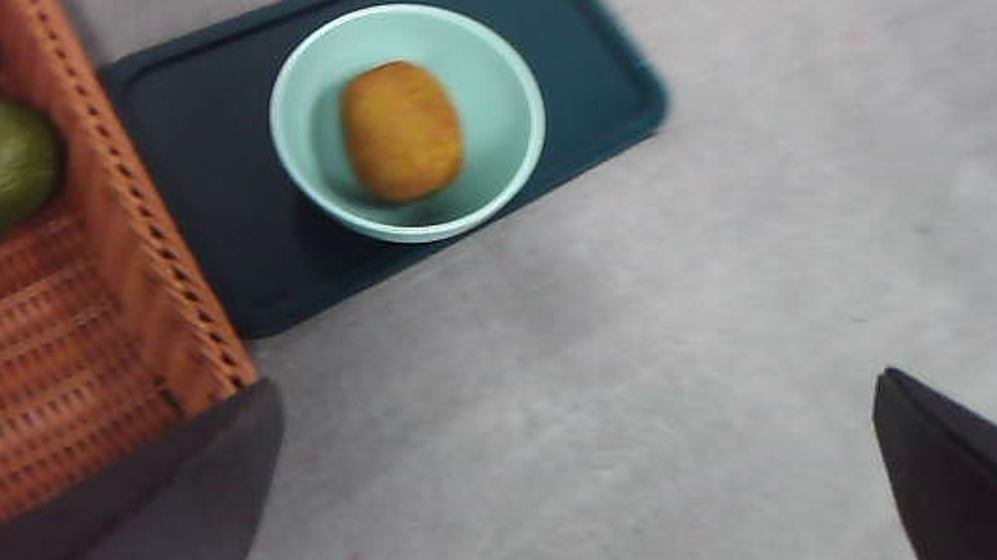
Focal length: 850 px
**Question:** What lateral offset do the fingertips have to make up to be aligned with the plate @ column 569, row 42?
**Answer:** 0.9 cm to the left

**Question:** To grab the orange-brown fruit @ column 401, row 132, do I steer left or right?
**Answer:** left

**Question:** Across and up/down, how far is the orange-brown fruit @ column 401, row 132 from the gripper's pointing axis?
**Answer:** 8.6 cm to the left and 4.2 cm down

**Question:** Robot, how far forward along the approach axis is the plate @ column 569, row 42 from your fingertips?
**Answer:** 39.1 cm

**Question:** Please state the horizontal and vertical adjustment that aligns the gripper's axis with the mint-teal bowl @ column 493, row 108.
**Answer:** 4.6 cm to the left and 4.1 cm down

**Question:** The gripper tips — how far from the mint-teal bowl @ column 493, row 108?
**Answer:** 32.3 cm

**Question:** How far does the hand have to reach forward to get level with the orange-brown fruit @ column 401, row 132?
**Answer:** 27.8 cm

